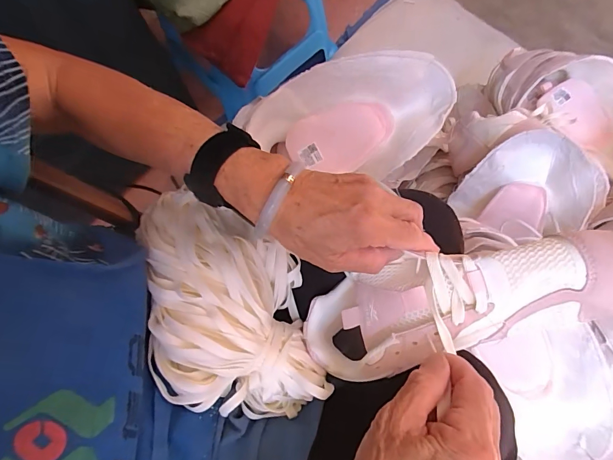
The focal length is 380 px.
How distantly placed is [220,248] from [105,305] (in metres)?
0.099

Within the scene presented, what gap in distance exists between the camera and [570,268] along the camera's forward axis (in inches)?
9.02

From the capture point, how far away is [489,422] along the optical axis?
8.27 inches

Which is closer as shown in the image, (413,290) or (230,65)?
(413,290)

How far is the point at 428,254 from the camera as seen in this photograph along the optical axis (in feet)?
0.925

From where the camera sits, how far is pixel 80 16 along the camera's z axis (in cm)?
58.4

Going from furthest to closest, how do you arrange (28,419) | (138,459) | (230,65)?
(230,65) → (138,459) → (28,419)

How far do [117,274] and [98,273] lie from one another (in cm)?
1.5

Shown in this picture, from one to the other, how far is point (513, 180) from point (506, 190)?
1.8cm

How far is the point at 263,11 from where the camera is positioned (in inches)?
23.04

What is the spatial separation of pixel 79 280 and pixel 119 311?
3.7 cm

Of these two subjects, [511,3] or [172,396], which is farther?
[511,3]

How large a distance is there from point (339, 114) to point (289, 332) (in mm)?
259

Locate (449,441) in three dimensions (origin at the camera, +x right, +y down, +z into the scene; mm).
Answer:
(76, 112, 202)

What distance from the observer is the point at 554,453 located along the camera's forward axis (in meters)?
0.403

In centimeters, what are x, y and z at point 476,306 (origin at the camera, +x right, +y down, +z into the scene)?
(11.6, 5.2, 26.2)

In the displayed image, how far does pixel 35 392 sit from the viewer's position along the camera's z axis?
0.227 m

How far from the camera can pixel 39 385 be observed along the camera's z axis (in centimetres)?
23.1

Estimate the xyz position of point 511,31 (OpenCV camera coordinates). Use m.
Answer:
(0.488, -0.473, 0.914)

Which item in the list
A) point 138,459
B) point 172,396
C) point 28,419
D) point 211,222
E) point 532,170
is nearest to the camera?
point 28,419

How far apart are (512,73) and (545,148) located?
189mm

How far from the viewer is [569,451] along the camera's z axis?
1.313ft
